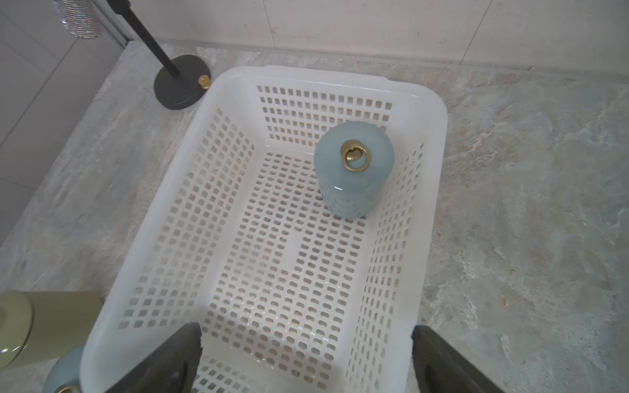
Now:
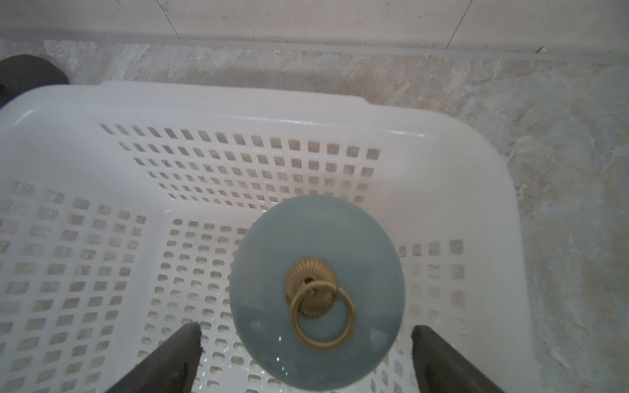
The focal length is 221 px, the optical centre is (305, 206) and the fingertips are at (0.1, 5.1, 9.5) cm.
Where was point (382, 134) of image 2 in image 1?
[392, 93]
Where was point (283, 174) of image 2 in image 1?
[340, 119]
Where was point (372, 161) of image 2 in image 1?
[388, 110]
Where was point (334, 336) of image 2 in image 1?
[360, 166]
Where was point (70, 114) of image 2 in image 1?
[249, 79]
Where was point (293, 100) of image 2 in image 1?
[353, 77]
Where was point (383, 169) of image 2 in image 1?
[393, 115]
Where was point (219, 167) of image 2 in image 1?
[307, 114]
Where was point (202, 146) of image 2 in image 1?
[303, 100]
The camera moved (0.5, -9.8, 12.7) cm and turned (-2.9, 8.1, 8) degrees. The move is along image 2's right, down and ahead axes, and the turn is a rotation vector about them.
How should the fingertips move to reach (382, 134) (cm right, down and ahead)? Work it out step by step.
Match in image 1: (392, 93)
Lens distortion: small, but non-square pixels can throw off triangulation
Depth ~ 10.2 cm
Right of the camera ~ 3.6 cm
Down from the camera ~ -3.1 cm
Offset = (right, down, depth) - fingertips = (3.6, -3.1, 10.2) - (0.1, 5.1, 9.5) = (3.5, -8.2, 0.7) cm
Is that point where the fingertips would close? no
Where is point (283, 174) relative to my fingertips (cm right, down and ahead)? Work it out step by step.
Match in image 1: (340, 119)
Lens distortion: small, but non-square pixels can throw off triangulation
Depth ~ 15.0 cm
Right of the camera ~ -1.5 cm
Down from the camera ~ -2.0 cm
Offset = (right, down, depth) - fingertips = (-1.5, -2.0, 15.0) - (0.1, 5.1, 9.5) = (-1.6, -7.1, 5.5) cm
Is that point where the fingertips would close? no
